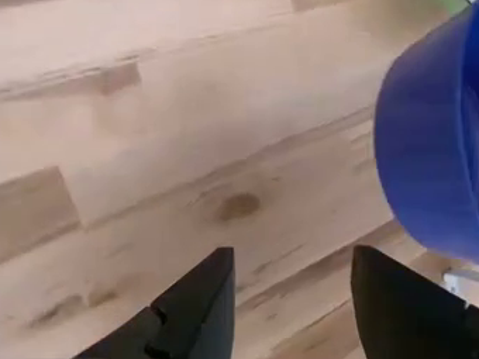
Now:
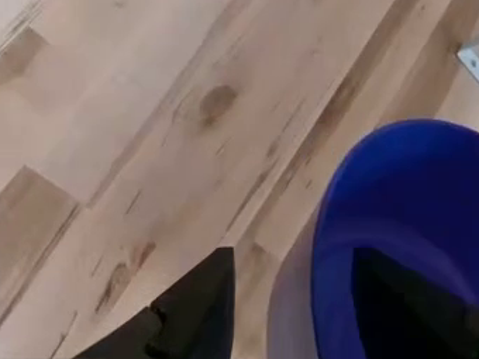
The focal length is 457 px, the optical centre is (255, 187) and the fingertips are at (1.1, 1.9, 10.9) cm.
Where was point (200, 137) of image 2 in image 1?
[209, 225]
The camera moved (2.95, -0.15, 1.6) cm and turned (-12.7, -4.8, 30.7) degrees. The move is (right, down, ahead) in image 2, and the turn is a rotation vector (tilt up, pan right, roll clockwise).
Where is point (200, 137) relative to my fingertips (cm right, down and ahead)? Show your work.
In image 1: (209, 225)
Lens distortion: small
Without the rotation = (209, 225) rotated by (12.7, 4.8, -30.7) degrees = (245, 136)
Shift in x = 245 - 200 = 45 px
Pixels from centre = 245 - 255 = -10 px
Depth = (focal length * move right - pixels from centre * move ahead) / shift = (457 * 2.95 - (-10) * 1.6) / 45 = (1348.15 - (-16)) / 45 = 1364.15 / 45 = 30.3 cm
Right of the camera = (x - centre x) * depth / focal length = (200 - 255) * 30.3 / 457 = -3.6 cm
Down from the camera = (y - centre y) * depth / focal length = (137 - 187) * 30.3 / 457 = -3.3 cm
Offset = (right, down, depth) - fingertips = (-3.6, -3.3, 30.3) - (1.1, 1.9, 10.9) = (-4.7, -5.2, 19.4) cm
Is that point where the fingertips would close? no
